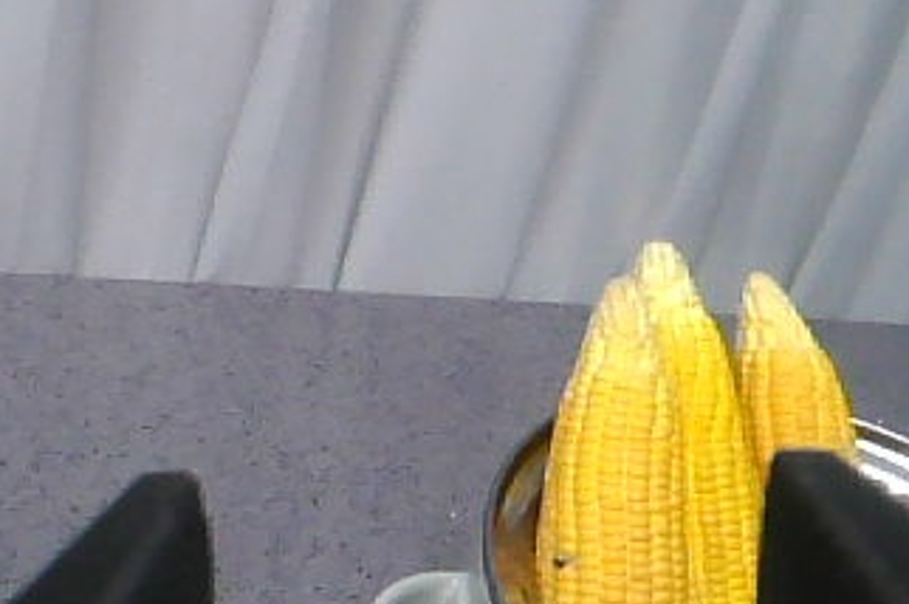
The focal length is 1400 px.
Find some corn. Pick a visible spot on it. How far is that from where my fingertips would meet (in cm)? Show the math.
Where the fingertips would meet: at (483, 556), depth ≈ 12.0 cm
Corn: at (611, 509), depth ≈ 41.9 cm
Forward = object depth − fingertip depth = 41.9 − 12.0 = 29.9 cm
Right of the fingertips ≈ 3.9 cm
Down from the fingertips ≈ 6.1 cm
Straight-line distance = √(forward² + right² + down²) = √(29.9² + 3.9² + 6.1²) = 30.8 cm
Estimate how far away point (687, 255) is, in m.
0.88
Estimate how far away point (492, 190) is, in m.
0.81
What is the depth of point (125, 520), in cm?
10.3
